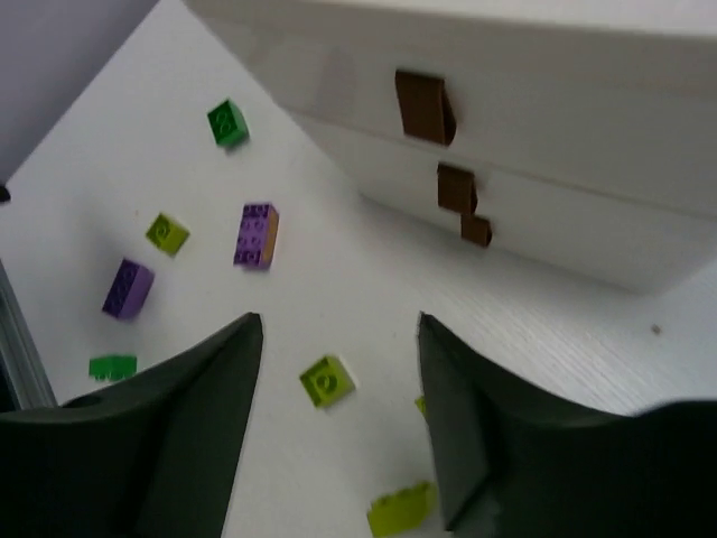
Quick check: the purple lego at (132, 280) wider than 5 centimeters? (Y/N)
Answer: N
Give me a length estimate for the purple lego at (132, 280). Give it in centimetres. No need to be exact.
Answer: Around 6 centimeters, longest side.
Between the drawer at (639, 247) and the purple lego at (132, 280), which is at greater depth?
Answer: It would be the purple lego.
